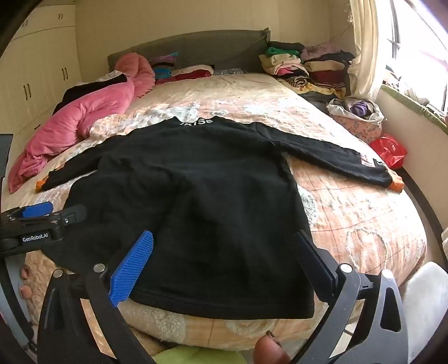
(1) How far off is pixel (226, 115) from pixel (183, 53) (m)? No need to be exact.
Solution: 1.72 metres
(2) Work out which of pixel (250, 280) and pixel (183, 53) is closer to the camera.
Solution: pixel (250, 280)
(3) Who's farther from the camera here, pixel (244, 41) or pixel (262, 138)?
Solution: pixel (244, 41)
